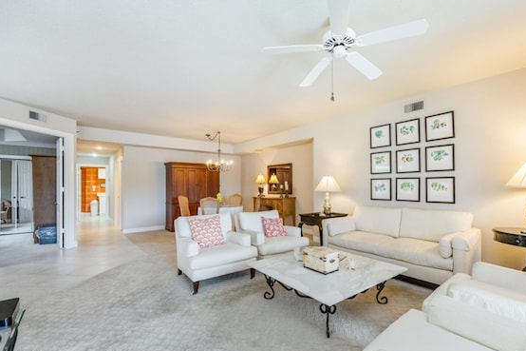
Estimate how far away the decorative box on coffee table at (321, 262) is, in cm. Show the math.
Endpoints: (302, 259), (340, 260)
Actual size: about 36.9 cm
Size in the image = sqrt((340 - 302)^2 + (260 - 259)^2) = 38 px
Focal length: about 250 px
Depth = focal length * actual size / size in the image = 250 * 36.9 / 38 = 242.8 cm
